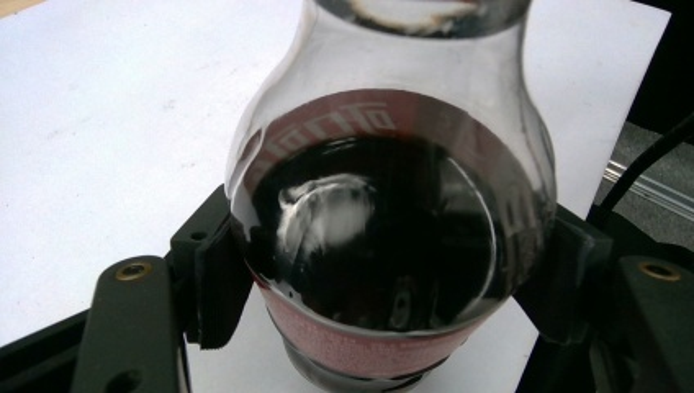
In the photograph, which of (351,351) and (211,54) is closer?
(351,351)

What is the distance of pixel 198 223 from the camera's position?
8.4cm

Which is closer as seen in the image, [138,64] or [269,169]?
[269,169]

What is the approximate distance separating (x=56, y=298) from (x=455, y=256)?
20.7 cm

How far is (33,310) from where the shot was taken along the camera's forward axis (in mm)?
176

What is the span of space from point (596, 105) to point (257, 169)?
301 millimetres

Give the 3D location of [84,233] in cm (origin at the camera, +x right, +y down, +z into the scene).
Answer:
(-15.0, 2.1, 20.1)

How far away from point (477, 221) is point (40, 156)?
0.28 meters

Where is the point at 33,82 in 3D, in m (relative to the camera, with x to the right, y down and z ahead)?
(-0.244, -0.089, 0.274)

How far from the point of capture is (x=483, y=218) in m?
0.07

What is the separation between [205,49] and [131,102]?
0.259ft

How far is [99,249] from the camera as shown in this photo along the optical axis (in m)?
0.20

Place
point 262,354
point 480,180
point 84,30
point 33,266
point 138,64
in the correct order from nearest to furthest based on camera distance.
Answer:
point 480,180
point 262,354
point 33,266
point 138,64
point 84,30

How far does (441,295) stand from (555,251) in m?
0.04

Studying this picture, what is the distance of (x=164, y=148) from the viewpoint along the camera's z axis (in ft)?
0.79

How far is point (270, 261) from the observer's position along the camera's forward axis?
0.07 meters

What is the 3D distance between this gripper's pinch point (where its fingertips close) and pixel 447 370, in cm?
10.3

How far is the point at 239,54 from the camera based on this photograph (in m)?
0.30

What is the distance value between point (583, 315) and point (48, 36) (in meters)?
0.42

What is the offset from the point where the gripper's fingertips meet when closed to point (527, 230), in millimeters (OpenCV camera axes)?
(28, 5, -37)

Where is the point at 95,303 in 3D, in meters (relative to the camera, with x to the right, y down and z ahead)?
(-0.044, 0.019, 0.062)

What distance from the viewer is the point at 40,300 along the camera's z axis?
0.18m

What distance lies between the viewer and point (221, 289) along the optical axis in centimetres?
8.0

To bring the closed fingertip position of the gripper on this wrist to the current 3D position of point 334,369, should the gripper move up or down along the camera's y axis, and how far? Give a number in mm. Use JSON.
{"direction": "down", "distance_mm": 41}

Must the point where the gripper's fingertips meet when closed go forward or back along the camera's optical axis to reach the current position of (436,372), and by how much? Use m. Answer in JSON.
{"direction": "forward", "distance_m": 0.053}

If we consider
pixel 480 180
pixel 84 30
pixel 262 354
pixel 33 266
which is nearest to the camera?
pixel 480 180

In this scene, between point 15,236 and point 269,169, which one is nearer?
point 269,169
